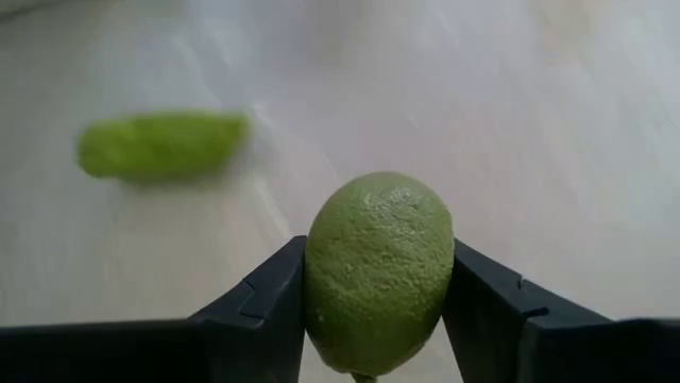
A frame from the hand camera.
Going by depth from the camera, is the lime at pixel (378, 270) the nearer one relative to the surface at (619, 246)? Yep
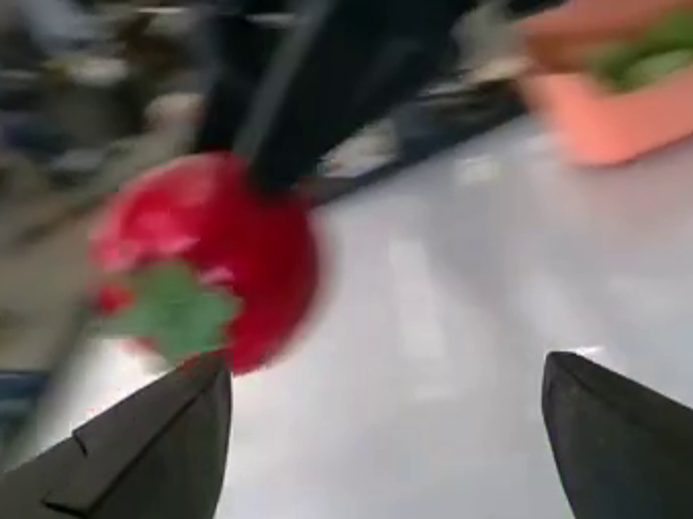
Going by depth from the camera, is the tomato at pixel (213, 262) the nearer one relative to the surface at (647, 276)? Yep
